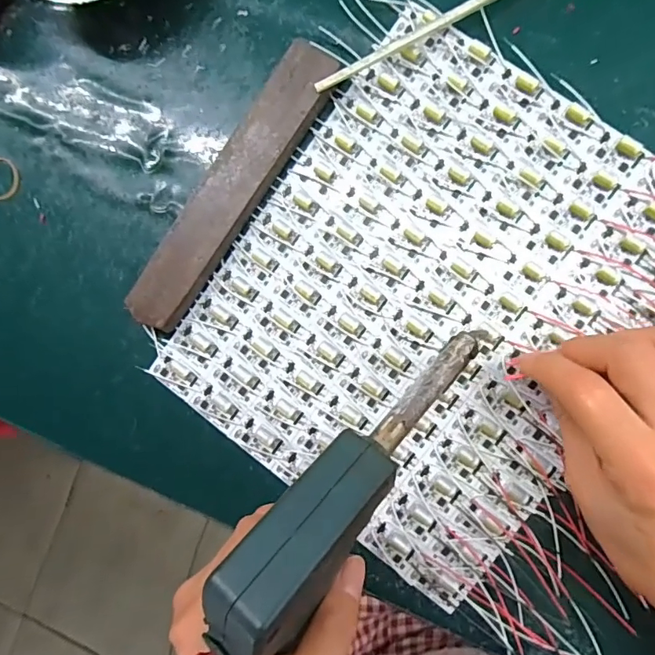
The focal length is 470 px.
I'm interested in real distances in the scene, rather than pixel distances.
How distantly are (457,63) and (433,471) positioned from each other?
25.1cm

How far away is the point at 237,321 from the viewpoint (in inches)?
12.08

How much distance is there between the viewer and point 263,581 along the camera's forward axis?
0.156 metres

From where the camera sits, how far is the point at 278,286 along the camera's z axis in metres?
0.304

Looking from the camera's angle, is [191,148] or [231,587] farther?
[191,148]

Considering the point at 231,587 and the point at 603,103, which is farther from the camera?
the point at 603,103

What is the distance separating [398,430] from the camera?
0.206 metres

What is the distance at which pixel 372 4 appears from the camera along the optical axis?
294 millimetres

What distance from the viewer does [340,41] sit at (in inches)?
11.76

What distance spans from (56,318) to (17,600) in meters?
1.167

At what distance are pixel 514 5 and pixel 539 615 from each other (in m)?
0.366

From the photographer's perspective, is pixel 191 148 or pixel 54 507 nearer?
pixel 191 148

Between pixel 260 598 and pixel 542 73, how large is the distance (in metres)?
0.312

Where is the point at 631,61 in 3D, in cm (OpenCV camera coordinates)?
(18.0, -15.8, 28.1)

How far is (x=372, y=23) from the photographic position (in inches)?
11.61

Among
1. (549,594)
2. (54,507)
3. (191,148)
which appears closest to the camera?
(549,594)

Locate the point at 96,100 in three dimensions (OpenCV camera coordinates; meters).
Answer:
(-0.159, -0.157, 0.319)

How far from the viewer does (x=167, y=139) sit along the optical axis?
313mm

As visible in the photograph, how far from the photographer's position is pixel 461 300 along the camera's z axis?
0.949 feet

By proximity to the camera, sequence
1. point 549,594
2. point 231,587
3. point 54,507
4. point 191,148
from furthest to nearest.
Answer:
point 54,507 > point 191,148 > point 549,594 > point 231,587

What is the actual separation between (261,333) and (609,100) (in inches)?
9.92

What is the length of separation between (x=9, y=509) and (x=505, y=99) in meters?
1.357

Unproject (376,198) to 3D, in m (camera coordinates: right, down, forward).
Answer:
(0.030, -0.080, 0.293)
